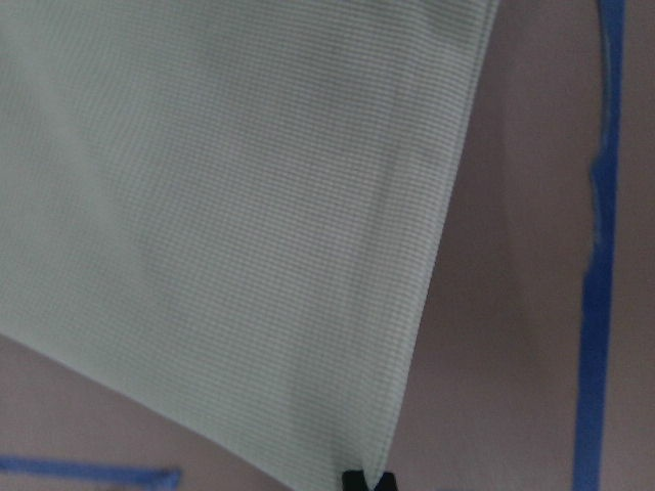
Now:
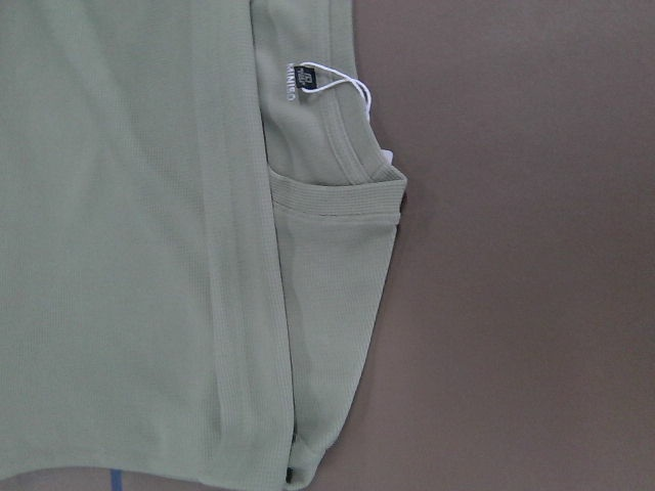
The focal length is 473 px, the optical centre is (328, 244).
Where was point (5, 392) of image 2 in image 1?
out of view
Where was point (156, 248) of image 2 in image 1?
out of view
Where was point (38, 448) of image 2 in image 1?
out of view
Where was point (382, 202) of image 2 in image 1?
out of view
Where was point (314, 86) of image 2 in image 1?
out of view
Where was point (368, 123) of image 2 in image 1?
out of view
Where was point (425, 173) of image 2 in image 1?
out of view
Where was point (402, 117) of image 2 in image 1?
out of view
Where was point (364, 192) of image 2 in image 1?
out of view
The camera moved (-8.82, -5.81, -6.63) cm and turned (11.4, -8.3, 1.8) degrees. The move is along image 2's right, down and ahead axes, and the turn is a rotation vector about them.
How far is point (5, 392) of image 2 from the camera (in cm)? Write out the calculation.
Match in image 1: out of view, so can't triangulate
Depth ≈ 37.1 cm
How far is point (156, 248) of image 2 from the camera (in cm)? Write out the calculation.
Match in image 1: out of view, so can't triangulate
Depth ≈ 33.1 cm
